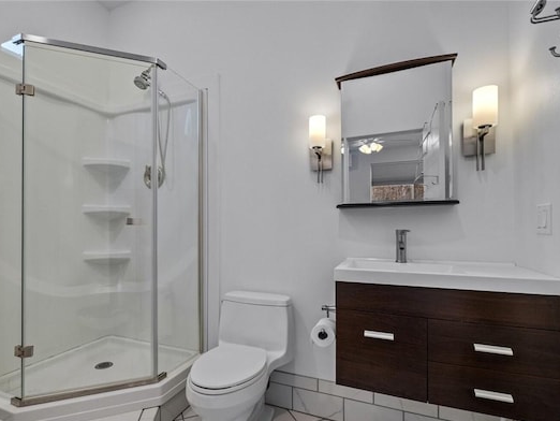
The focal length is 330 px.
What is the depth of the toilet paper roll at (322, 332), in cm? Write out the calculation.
Edge pixels: (323, 317), (323, 347)
Real span ~ 15.3 cm
Apparent span = 347 - 317 = 30 px
Distance from the camera = focal length * real span / apparent span = 330 * 15.3 / 30 = 168.3 cm
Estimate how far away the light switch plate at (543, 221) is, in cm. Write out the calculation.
Edge pixels: (543, 203), (544, 235)
Real span ~ 12.2 cm
Apparent span = sqrt((544 - 543)**2 + (235 - 203)**2) = 32 px
Distance from the camera = focal length * real span / apparent span = 330 * 12.2 / 32 = 125.8 cm
